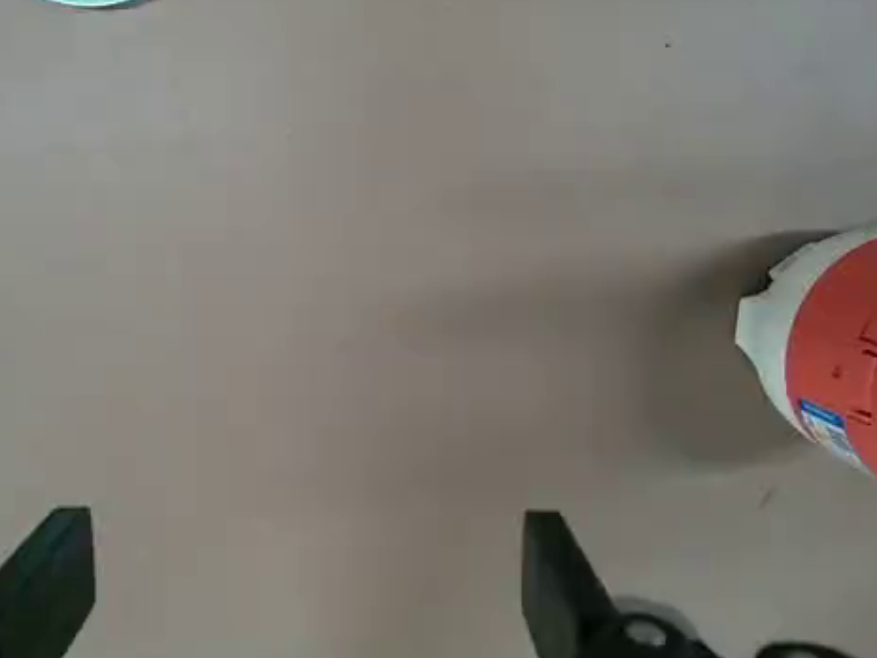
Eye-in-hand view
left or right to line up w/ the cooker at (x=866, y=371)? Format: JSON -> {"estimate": "right"}
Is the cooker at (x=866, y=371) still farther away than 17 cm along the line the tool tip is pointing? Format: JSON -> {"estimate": true}
